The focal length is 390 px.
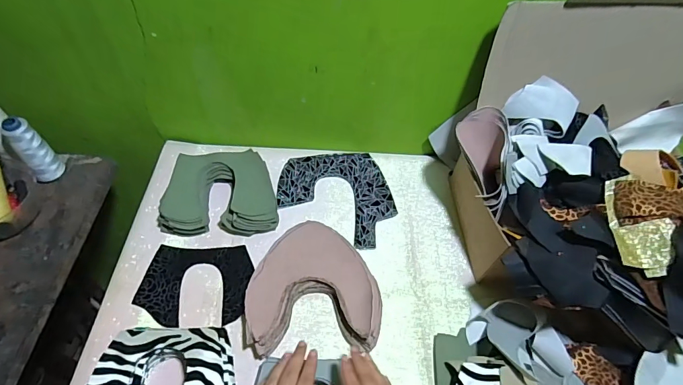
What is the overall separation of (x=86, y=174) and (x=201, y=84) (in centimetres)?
25.0

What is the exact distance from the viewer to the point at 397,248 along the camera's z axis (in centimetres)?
60.0

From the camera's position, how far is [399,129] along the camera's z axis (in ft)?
2.203

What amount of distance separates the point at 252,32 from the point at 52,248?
424mm

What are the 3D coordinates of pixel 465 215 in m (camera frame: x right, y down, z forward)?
(0.194, 0.036, 0.612)

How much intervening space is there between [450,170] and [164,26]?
19.40 inches

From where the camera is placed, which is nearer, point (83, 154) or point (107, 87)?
point (107, 87)

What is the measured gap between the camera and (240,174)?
2.027 feet

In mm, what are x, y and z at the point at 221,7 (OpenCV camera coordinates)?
(-154, -238, 502)

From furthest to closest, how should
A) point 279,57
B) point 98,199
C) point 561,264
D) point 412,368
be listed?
point 98,199
point 279,57
point 412,368
point 561,264

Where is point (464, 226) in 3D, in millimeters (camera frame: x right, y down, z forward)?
(193, 53, 615)

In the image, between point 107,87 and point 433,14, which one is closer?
point 433,14

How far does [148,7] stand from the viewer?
19.95 inches

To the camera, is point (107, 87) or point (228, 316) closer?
point (228, 316)

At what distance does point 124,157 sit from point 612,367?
0.815 meters

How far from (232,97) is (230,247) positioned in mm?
237

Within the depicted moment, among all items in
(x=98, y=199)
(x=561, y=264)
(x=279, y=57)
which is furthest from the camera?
(x=98, y=199)

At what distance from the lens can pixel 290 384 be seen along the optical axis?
0.407 metres

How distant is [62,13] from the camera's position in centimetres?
51.6

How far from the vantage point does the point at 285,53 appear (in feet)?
1.814

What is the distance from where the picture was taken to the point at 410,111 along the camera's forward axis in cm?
63.8

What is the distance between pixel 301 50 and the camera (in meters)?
0.548

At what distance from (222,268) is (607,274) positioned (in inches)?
19.28
